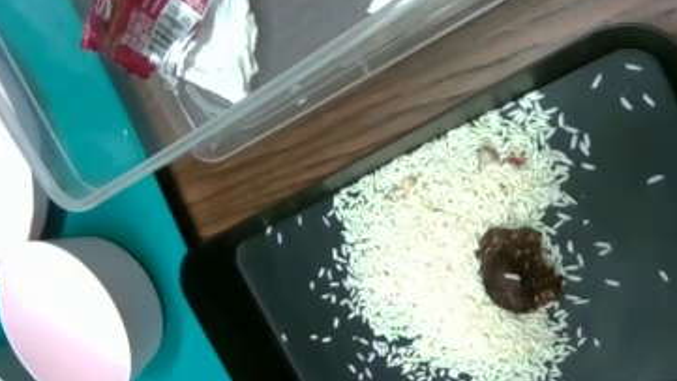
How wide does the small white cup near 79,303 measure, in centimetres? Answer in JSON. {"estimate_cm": 11.7}
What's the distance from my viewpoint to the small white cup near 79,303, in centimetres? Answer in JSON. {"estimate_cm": 41.6}
